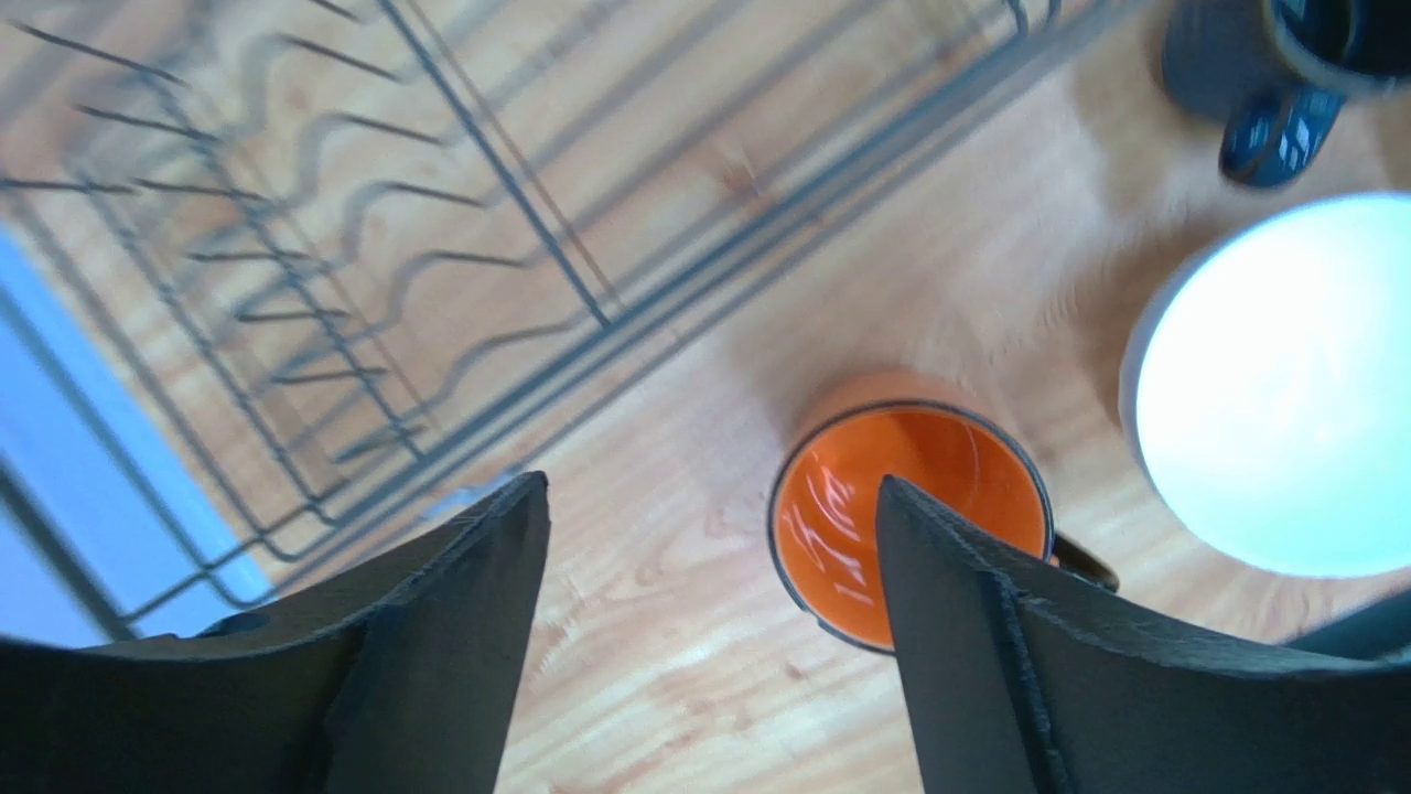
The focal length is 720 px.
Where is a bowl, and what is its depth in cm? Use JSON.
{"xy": [1283, 381], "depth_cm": 27.7}
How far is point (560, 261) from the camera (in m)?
0.32
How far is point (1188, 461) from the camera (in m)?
0.25
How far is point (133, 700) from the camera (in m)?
0.05
